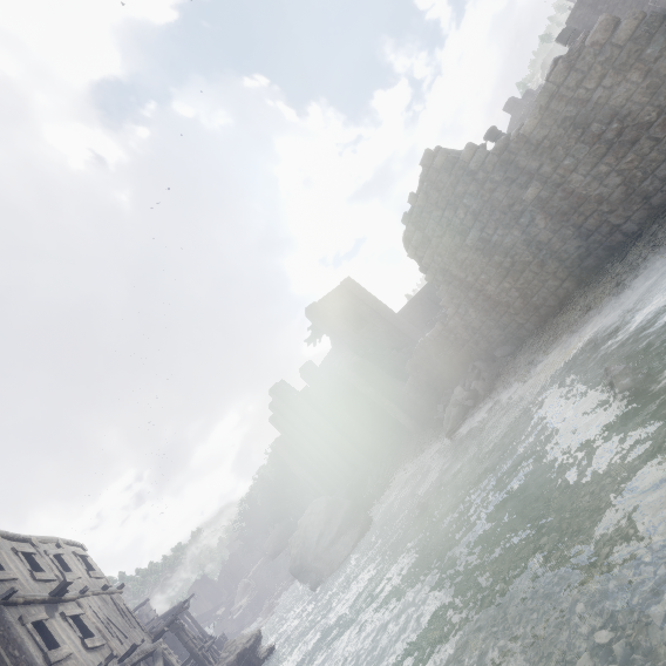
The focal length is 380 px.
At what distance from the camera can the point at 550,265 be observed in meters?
13.2

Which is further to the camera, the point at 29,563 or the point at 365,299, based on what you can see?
the point at 365,299

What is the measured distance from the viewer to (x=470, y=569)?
314 inches

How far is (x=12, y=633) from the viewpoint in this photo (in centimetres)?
908

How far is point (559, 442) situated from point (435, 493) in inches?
287

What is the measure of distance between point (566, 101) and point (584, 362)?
23.8 ft

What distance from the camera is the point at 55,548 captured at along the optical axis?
1512 cm

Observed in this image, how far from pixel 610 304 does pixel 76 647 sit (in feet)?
59.1

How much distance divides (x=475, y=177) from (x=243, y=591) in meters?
69.9

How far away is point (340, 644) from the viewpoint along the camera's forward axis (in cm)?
1188

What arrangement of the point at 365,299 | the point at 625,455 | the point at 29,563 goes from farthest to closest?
the point at 365,299
the point at 29,563
the point at 625,455

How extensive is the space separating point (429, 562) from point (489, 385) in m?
8.11

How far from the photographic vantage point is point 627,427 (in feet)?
21.7

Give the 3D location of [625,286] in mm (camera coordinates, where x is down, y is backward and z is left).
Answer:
(-1233, -9988, -7718)

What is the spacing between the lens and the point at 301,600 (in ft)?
80.3

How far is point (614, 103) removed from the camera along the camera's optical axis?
9.84 meters

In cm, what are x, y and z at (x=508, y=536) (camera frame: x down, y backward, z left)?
(404, -759, -349)

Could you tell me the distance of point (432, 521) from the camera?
1282cm

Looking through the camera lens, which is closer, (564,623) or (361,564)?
(564,623)

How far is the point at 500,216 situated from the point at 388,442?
19.4 meters

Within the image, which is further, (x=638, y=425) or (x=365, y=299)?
(x=365, y=299)

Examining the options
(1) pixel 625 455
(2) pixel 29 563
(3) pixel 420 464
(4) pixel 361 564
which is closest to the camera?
(1) pixel 625 455

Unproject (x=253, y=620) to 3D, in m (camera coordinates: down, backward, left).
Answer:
(28.73, -37.88, 7.93)
